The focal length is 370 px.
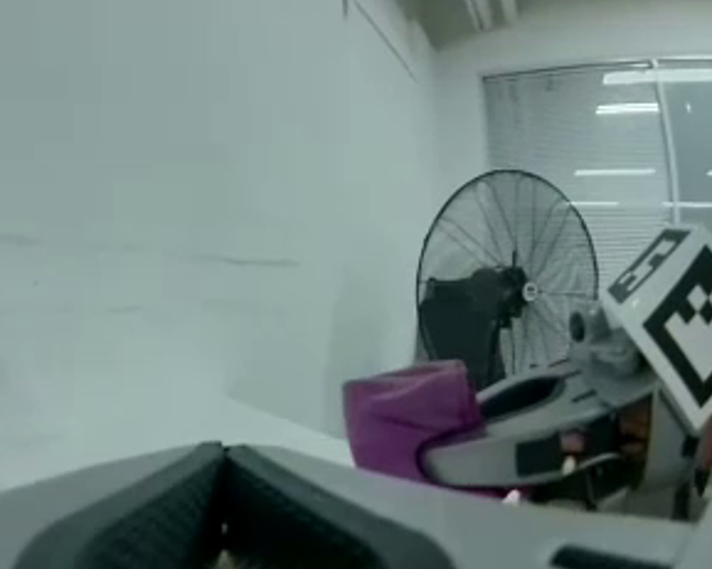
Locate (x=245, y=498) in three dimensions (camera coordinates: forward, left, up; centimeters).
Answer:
(9.1, 2.7, -5.9)

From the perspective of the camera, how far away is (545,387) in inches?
9.21

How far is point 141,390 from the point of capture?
58.6 centimetres

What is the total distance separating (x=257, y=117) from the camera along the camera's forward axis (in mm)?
829

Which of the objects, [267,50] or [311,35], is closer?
[267,50]

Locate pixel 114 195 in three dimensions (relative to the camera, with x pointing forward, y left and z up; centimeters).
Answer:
(50.7, 38.7, 14.7)

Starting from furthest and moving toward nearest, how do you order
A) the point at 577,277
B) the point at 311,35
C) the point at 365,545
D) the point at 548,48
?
the point at 548,48
the point at 577,277
the point at 311,35
the point at 365,545

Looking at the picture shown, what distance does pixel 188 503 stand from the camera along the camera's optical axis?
3.14 inches

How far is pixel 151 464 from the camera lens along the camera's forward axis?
3.21 inches

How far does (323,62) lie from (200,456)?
4.204 feet

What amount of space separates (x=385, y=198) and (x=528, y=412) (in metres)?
1.451

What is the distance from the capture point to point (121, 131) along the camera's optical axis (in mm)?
508

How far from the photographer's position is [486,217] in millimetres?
1348

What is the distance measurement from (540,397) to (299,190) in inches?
34.67

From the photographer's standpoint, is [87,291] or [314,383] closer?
[87,291]

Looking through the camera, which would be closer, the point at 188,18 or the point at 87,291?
the point at 87,291

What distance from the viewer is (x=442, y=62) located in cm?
243.4

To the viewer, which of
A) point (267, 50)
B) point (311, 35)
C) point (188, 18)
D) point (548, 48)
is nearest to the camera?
point (188, 18)

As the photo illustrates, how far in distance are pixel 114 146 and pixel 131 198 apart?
9.5 centimetres

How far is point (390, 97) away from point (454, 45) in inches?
48.40

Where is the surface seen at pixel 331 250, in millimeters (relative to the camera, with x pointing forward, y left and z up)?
(1185, 75, 109)

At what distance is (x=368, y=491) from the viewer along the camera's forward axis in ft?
0.280

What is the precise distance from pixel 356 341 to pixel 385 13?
1588 millimetres
